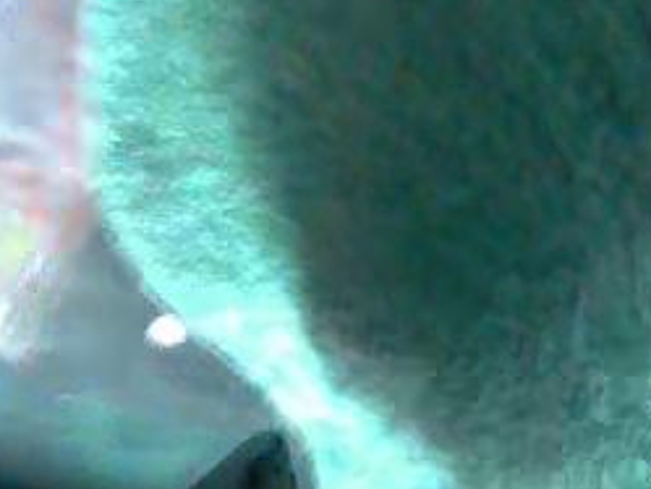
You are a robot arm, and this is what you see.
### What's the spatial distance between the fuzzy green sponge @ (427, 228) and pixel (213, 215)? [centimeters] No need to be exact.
Approx. 2 centimeters

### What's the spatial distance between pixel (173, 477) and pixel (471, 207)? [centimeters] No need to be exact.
Approx. 9 centimeters

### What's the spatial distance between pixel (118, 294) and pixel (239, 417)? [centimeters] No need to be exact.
Approx. 3 centimeters

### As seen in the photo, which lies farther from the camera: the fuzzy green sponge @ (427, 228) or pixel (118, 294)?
Pixel (118, 294)

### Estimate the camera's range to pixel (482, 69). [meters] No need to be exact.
Approx. 0.08 meters

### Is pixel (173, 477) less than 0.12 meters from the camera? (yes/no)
No

